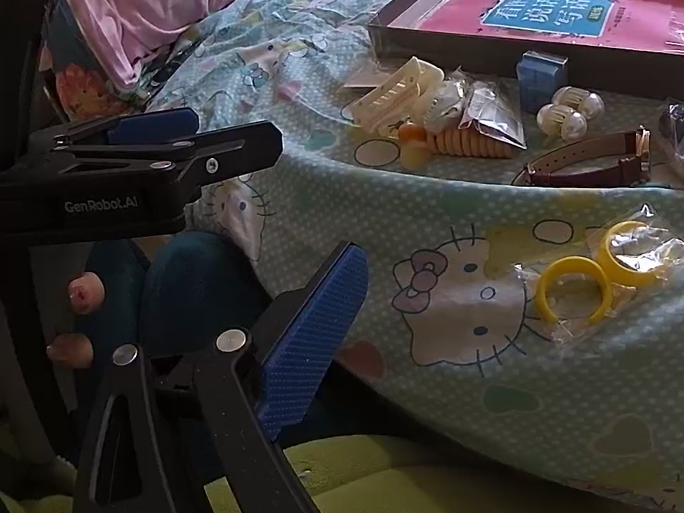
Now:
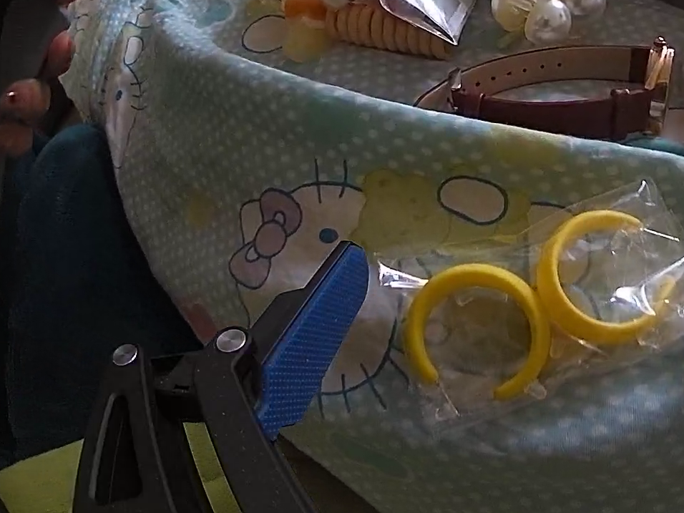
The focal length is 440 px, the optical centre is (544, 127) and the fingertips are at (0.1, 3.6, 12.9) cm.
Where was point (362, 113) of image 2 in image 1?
[484, 194]
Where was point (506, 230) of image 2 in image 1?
[575, 244]
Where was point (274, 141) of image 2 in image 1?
[417, 220]
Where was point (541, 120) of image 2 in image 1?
[582, 182]
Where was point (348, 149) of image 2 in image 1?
[474, 216]
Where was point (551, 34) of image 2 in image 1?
[576, 134]
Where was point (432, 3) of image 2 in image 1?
[505, 125]
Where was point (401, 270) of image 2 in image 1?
[521, 275]
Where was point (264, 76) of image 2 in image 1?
[407, 180]
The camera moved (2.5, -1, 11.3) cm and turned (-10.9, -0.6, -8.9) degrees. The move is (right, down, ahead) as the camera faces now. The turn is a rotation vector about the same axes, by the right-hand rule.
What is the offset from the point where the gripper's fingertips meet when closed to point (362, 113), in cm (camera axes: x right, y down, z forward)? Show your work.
Same point in image 1: (484, 194)
Lens distortion: too large to triangulate
Estimated depth: about 13.1 cm
Right of the camera: about -5.8 cm
Down from the camera: about -0.4 cm
From the fingertips = (right, down, depth) - fingertips = (-5.8, -0.4, 13.1) - (0.1, 3.6, 12.9) = (-5.9, -4.0, 0.2) cm
Between the fingers? no
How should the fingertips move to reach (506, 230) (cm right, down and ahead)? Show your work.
Same point in image 1: (575, 244)
Lens distortion: small
Corrected for the turn = (575, 244) rotated by (10.9, 0.6, 8.9) degrees = (567, 162)
Disparity in y = 162 - 230 = -68 px
Pixels from centre = 162 - 127 = 35 px
Depth = (focal length * move down - pixels from centre * move ahead) / disparity = (440 * (-1) - 35 * 11.3) / (-68) = (-440 - 395.5) / (-68) = -835.5 / (-68) = 12.3 cm
Right of the camera = (x - centre x) * depth / focal length = (506 - 544) * 12.3 / 440 = -1.1 cm
Down from the camera = (y - centre y) * depth / focal length = (230 - 127) * 12.3 / 440 = 2.9 cm
From the fingertips = (right, down, depth) - fingertips = (-1.1, 2.9, 12.3) - (0.1, 3.6, 12.9) = (-1.2, -0.7, -0.6) cm
Between the fingers? yes
